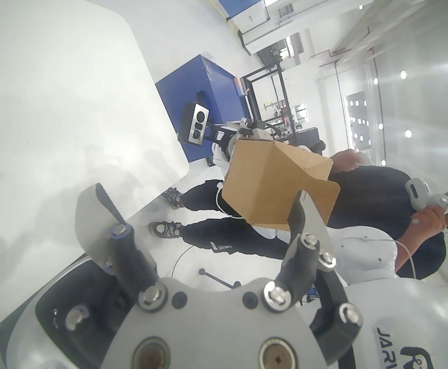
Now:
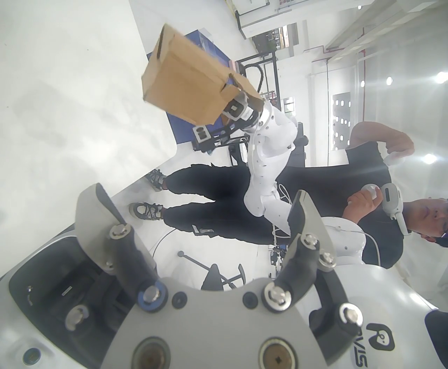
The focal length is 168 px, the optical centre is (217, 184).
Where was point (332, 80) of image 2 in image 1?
[343, 81]
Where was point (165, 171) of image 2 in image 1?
[181, 189]
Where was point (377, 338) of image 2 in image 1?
[413, 364]
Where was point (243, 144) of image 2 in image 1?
hidden
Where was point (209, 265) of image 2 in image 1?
[232, 283]
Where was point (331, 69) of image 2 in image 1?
[340, 71]
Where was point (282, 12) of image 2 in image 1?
[284, 24]
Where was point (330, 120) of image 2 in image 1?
[347, 121]
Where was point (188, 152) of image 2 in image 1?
[203, 169]
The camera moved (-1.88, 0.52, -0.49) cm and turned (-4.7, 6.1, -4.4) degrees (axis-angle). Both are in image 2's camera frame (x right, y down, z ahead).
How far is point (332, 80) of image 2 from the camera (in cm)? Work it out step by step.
Same point in image 1: (343, 81)
Lens distortion: too large to triangulate
Depth by eye ≈ 583.7 cm
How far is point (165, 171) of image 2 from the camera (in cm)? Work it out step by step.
Same point in image 1: (181, 189)
Lens distortion: small
With the camera's turn undone = (181, 189) rotated by (4.7, -6.1, 4.4) degrees = (162, 172)
Disparity in x = 162 - 165 = -3 px, too small to triangulate
Depth by eye ≈ 165.8 cm
